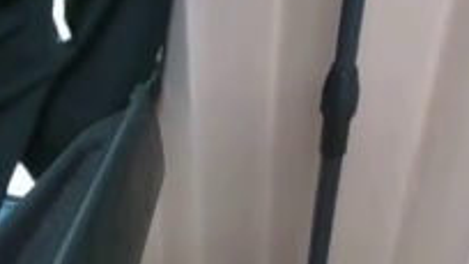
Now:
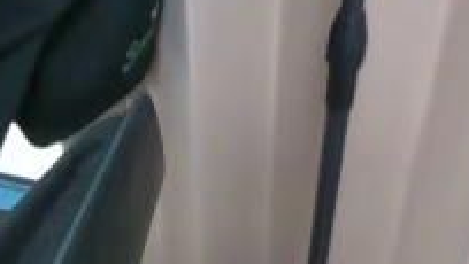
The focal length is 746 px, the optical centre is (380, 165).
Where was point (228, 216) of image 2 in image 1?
[227, 242]
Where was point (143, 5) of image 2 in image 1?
[146, 53]
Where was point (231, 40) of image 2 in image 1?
[228, 75]
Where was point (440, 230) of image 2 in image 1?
[433, 257]
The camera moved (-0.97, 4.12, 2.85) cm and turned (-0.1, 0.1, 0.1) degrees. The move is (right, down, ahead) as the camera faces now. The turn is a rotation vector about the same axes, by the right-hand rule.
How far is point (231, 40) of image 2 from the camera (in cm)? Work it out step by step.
Same point in image 1: (228, 75)
Lens distortion: small
Corrected for the turn = (228, 75) rotated by (0.1, -0.1, -0.1) degrees = (226, 74)
Parallax in y = 74 − 40 = 34 px
Pixels from centre = 74 − 165 = -91 px
Depth = (focal length × move down − pixels from centre × move ahead) ÷ parallax = (746 × 4.12 − (-91) × 2.85) ÷ 34 = (3073.52 − (-259.35)) ÷ 34 = 3332.87 ÷ 34 = 98.0 cm
